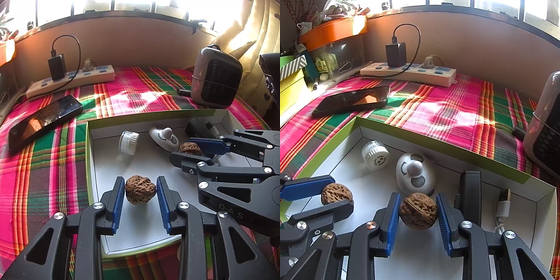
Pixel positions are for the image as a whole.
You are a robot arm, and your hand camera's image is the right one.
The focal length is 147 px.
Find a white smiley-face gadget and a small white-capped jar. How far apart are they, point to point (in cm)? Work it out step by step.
White smiley-face gadget: pixel (415, 174), depth ≈ 12.7 cm
Small white-capped jar: pixel (375, 155), depth ≈ 13.7 cm
Offset across the image ≈ 4.3 cm
Depth offset = 13.7 − 12.7 = 1.0 cm
Straight-line distance = √(offset across the image² + depth offset²) = √(4.3² + 1.0²) = 4.4 cm
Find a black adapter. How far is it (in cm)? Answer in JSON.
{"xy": [470, 191], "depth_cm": 11.1}
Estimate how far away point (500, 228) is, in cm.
10.4
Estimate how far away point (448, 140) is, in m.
0.18
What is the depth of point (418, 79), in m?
0.30
